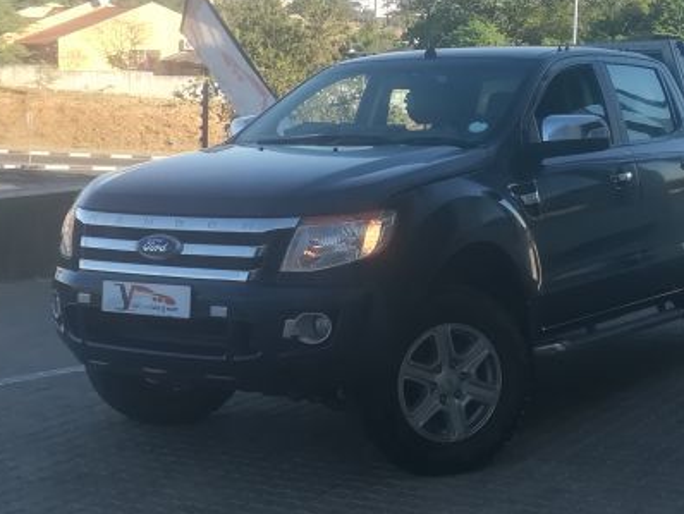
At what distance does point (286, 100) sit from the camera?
710 cm

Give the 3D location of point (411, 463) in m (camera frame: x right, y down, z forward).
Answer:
(0.29, 0.85, 5.51)

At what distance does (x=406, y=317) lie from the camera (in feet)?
17.5

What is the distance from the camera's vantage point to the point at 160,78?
54006mm

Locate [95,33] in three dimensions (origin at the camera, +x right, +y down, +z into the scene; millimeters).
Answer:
(-13507, -12247, 72275)

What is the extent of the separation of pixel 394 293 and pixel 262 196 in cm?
65

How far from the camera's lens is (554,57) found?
21.9 feet

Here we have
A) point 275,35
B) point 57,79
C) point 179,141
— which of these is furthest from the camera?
point 57,79

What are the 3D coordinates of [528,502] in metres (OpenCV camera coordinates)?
(0.74, 0.97, 5.29)

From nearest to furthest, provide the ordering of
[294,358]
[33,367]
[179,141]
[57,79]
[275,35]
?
[294,358] → [33,367] → [275,35] → [179,141] → [57,79]

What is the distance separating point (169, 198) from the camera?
18.0 feet

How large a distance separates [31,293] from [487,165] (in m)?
5.90

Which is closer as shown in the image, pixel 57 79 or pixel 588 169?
pixel 588 169

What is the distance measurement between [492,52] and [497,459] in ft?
7.22

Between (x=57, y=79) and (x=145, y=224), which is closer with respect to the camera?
(x=145, y=224)

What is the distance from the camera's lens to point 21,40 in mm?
64115

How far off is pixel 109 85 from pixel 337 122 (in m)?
46.5

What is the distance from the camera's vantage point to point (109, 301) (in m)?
5.50

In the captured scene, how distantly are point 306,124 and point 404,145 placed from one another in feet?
2.73

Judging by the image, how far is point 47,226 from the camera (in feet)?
37.8

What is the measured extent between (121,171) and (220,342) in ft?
4.29

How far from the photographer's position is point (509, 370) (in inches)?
226

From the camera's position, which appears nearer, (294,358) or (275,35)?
(294,358)
